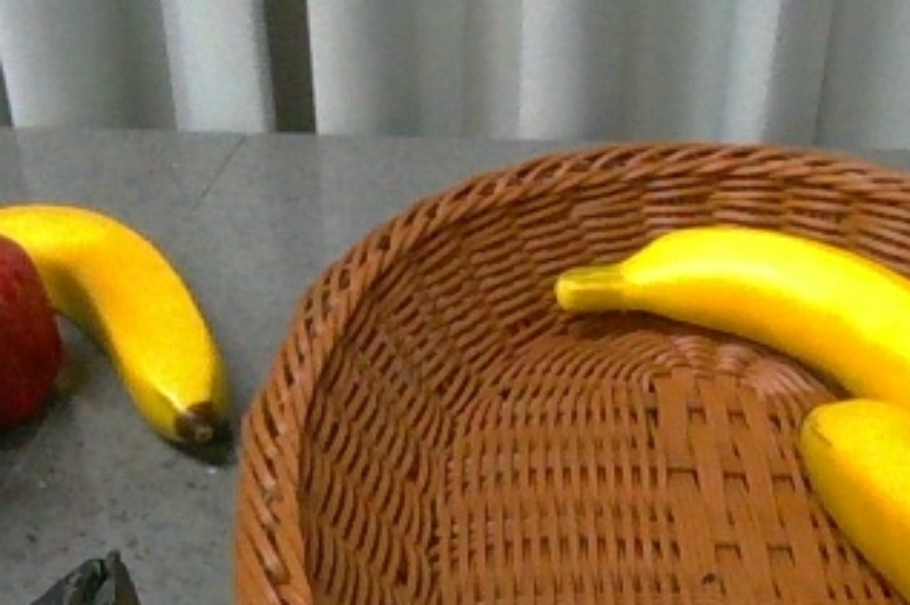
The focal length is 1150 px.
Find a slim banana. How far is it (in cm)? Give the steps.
Location: (116, 288)
Edges: (87, 331), (165, 259)
Apparent size = sqrt((165 - 87)^2 + (331 - 259)^2) = 106 px
Actual size ≈ 3.7 cm
Distance from the camera = focal length * actual size / apparent size = 1150 * 3.7 / 106 = 40.1 cm
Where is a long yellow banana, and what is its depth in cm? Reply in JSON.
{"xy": [805, 296], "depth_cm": 37.8}
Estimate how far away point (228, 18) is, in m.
0.608
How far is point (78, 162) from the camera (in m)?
0.591
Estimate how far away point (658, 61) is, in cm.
64.8
